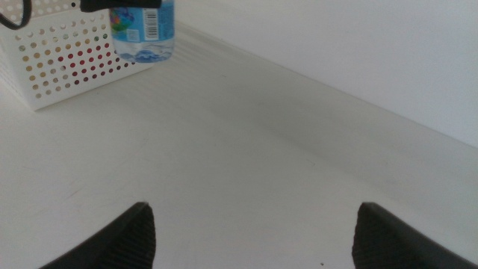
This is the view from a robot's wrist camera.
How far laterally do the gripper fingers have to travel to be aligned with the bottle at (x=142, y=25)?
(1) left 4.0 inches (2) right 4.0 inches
1
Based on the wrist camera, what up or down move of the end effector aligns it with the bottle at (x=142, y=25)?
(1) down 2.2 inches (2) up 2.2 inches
2
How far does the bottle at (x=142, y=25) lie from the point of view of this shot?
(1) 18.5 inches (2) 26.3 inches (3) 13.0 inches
3
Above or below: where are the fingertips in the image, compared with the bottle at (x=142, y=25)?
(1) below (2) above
1
